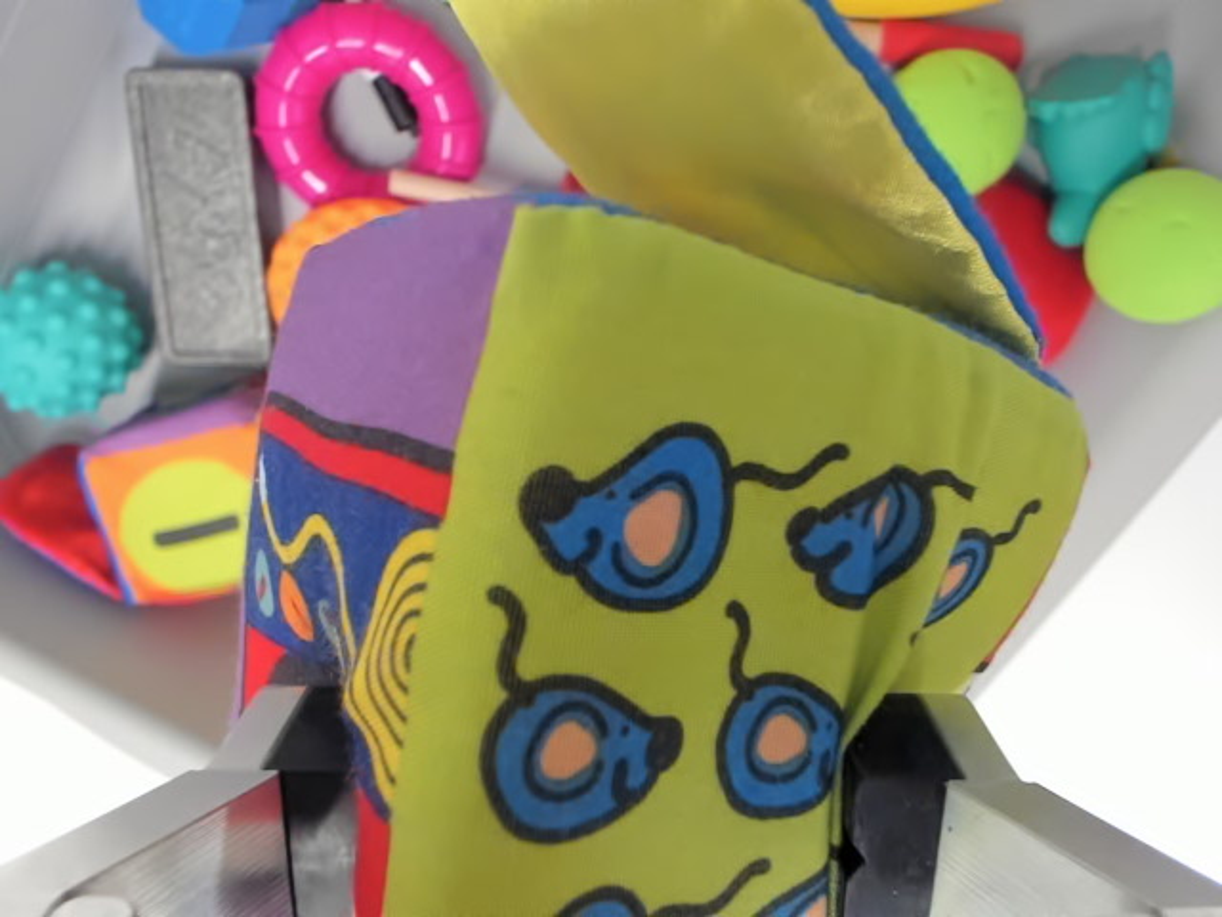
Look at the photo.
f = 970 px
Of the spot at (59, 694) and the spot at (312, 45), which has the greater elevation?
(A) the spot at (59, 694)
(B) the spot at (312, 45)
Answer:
A
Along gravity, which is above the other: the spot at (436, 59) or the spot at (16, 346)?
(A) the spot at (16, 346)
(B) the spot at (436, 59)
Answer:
A
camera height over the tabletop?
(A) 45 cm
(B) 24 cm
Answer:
A
